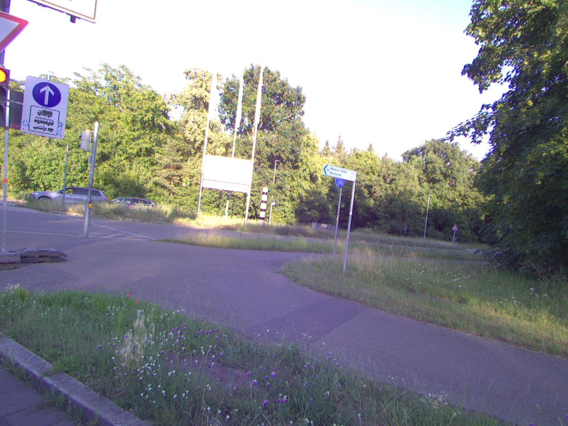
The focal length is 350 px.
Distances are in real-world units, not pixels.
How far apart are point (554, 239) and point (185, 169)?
42.2 m

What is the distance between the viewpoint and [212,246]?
1252 cm

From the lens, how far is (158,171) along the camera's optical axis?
158 ft

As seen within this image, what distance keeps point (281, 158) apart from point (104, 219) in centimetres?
3389

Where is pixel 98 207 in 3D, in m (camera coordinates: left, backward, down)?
(10.01, -19.09, -0.26)

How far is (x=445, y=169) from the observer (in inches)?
2828

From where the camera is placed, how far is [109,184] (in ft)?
133

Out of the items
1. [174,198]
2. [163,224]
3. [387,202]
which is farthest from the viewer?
[387,202]

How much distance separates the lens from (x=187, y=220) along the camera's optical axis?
70.3 ft

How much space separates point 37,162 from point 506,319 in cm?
4463

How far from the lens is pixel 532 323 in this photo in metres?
5.83

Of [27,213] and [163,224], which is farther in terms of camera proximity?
[163,224]

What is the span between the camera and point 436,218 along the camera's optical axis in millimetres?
70175

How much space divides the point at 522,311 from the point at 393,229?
57.8 meters

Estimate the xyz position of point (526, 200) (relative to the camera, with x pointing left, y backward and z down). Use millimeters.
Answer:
(-6811, -9697, -345)

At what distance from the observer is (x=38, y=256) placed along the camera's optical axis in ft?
21.6

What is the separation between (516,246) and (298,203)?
39.7 meters

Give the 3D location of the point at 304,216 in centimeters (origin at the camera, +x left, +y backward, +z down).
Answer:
(-308, -5124, 53)

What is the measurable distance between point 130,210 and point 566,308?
20.5 meters

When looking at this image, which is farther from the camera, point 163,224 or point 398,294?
point 163,224

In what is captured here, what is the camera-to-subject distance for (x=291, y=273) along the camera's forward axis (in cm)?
806

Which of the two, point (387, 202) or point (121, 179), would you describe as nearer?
point (121, 179)

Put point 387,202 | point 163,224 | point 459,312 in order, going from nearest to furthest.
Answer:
point 459,312, point 163,224, point 387,202
